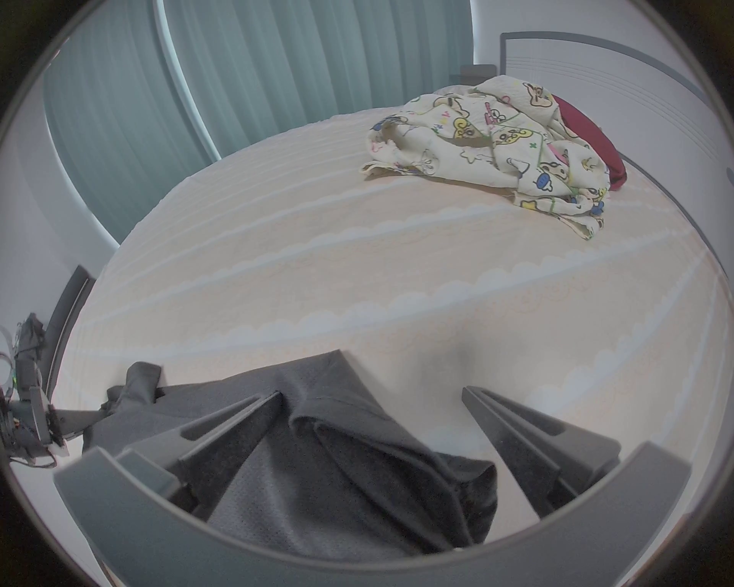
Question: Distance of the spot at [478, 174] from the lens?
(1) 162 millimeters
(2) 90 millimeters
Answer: (1)

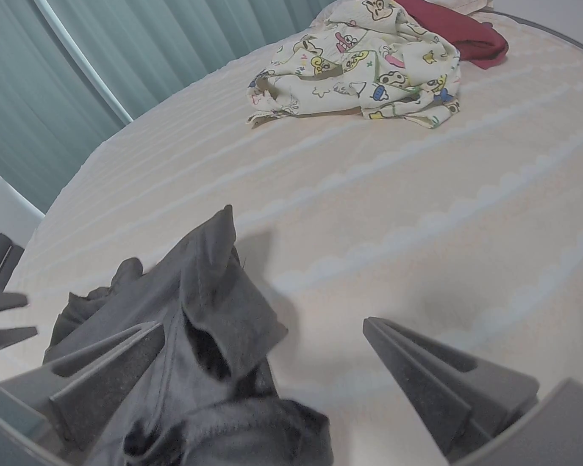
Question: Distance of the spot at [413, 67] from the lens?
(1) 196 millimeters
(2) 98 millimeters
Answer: (1)

